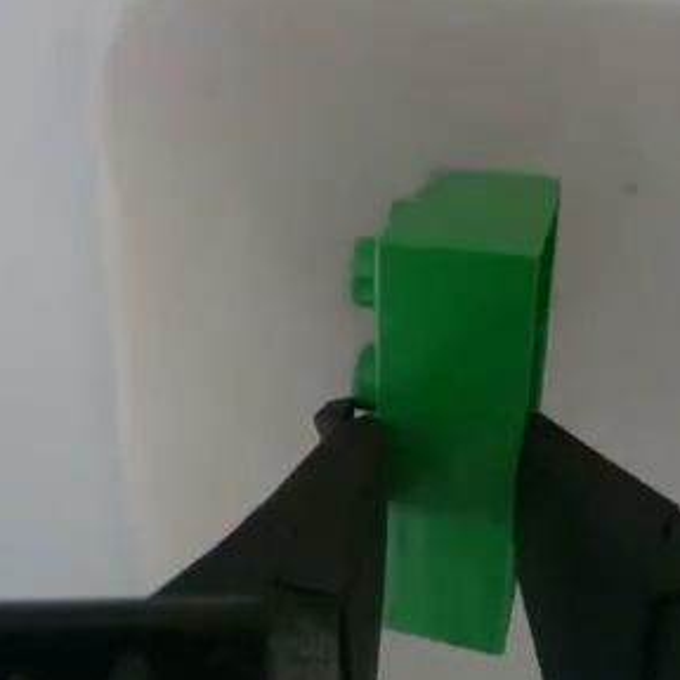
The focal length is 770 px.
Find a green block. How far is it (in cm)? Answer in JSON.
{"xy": [454, 267], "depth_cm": 9.2}
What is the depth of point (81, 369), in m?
0.130
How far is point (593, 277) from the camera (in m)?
0.130
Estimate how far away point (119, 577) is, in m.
0.151
